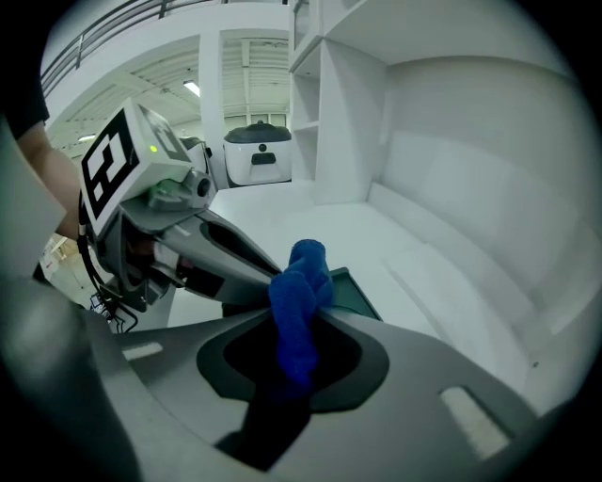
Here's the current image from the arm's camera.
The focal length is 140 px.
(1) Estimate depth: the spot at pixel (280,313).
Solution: 8.1 cm
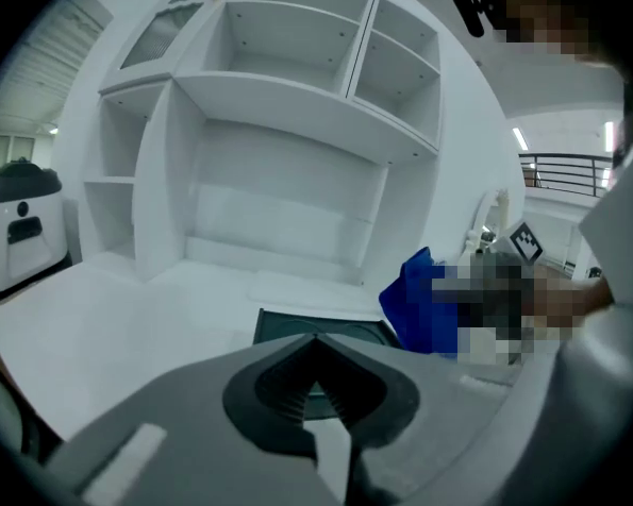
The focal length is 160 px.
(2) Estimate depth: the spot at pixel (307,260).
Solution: 58.9 cm
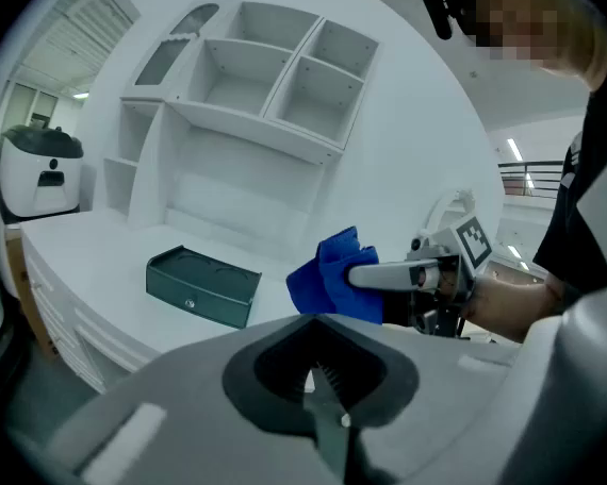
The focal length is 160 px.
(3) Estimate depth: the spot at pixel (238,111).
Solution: 40.6 cm
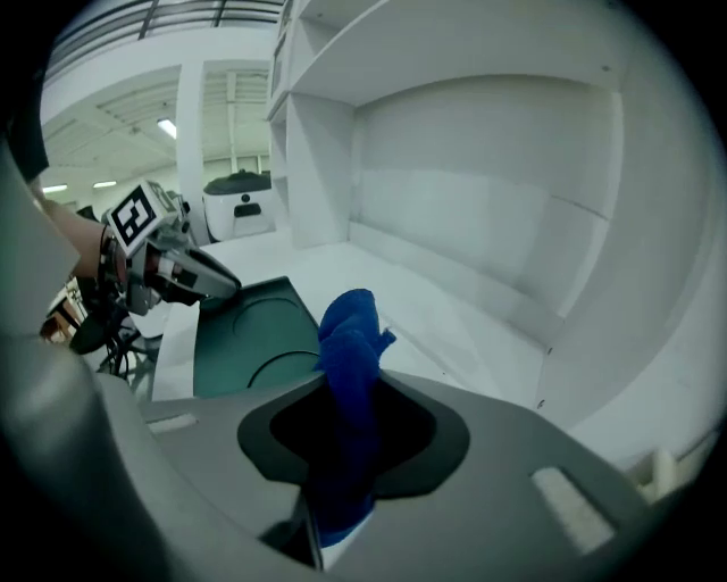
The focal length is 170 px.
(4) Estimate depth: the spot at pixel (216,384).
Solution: 11.4 cm
